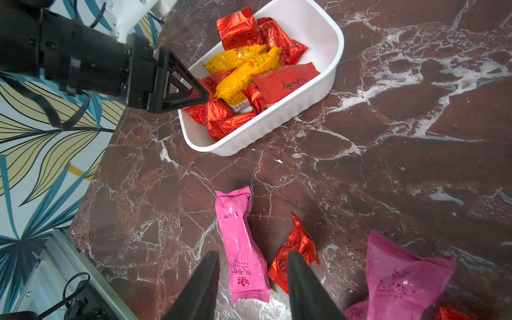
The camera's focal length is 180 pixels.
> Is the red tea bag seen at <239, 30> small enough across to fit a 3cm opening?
no
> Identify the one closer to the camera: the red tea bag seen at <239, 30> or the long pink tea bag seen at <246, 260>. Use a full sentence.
Of the long pink tea bag seen at <246, 260> and the red tea bag seen at <239, 30>, the one nearer the lens is the long pink tea bag.
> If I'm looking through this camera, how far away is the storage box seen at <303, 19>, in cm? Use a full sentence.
The storage box seen at <303, 19> has a depth from the camera of 27.5cm.
